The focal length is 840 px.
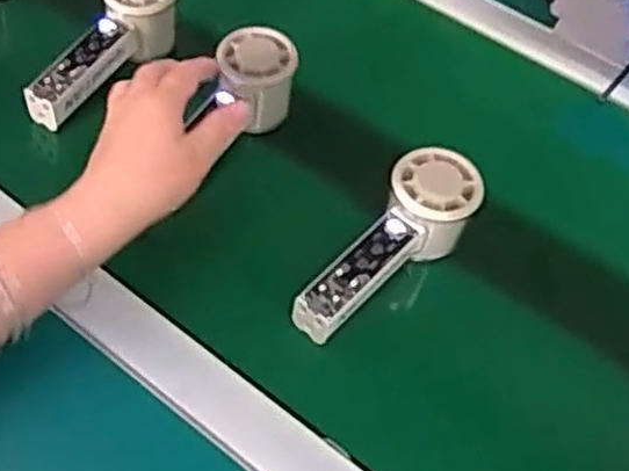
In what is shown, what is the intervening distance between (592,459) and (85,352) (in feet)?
1.174

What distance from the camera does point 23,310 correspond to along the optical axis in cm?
44.5

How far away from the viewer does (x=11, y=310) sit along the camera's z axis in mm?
435

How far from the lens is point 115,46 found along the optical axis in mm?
618

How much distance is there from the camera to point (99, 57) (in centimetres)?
60.1

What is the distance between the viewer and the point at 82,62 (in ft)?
1.973

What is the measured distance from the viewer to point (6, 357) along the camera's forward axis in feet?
1.545

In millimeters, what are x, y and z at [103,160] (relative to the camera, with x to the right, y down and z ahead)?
(-123, -43, 477)

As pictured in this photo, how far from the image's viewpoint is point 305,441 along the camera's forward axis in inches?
19.07

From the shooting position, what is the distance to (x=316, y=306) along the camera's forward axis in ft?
1.670

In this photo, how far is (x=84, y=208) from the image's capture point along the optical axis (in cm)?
46.0

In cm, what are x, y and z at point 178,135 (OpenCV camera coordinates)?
(-8.0, -5.8, 48.4)

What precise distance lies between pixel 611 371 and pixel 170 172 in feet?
1.088

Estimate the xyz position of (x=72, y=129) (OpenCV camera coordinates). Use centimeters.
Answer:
(-18.8, -8.2, 63.4)
